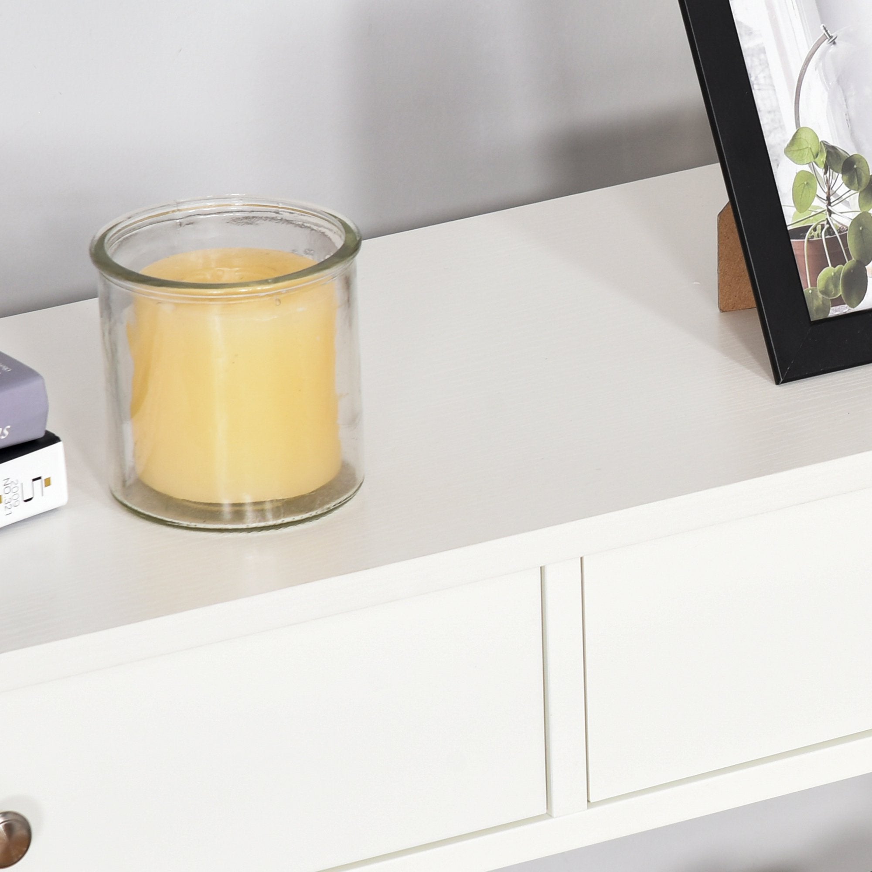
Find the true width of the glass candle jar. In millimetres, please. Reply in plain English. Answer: The width of the glass candle jar is 93mm.
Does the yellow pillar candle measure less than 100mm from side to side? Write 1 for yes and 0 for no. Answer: 1
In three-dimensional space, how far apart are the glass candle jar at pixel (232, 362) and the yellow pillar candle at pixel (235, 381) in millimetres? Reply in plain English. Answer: In the real scene, the glass candle jar at pixel (232, 362) and the yellow pillar candle at pixel (235, 381) are separated by 7mm, point to point.
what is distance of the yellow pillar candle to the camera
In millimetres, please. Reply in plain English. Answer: Looking through the camera, the yellow pillar candle is about 683mm away.
